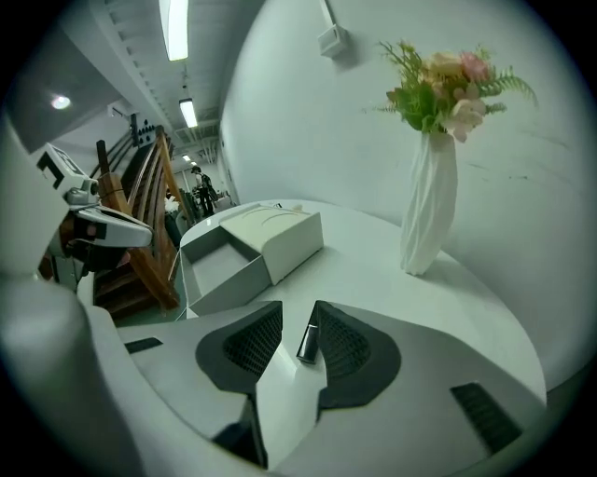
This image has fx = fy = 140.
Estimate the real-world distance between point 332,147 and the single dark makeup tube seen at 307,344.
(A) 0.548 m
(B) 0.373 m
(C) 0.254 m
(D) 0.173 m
(A)
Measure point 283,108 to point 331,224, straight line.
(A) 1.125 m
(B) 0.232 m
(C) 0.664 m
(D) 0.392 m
(C)
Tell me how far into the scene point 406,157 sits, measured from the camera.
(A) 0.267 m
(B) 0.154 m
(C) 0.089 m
(A)
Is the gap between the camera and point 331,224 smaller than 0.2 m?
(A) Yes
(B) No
(B)
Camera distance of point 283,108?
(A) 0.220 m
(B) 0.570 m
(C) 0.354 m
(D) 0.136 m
(B)
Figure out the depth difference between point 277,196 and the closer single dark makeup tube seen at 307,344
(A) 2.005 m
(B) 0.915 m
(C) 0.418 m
(B)
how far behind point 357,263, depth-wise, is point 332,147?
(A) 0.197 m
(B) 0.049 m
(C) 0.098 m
(A)
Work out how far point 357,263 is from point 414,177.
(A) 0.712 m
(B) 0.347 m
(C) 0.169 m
(C)
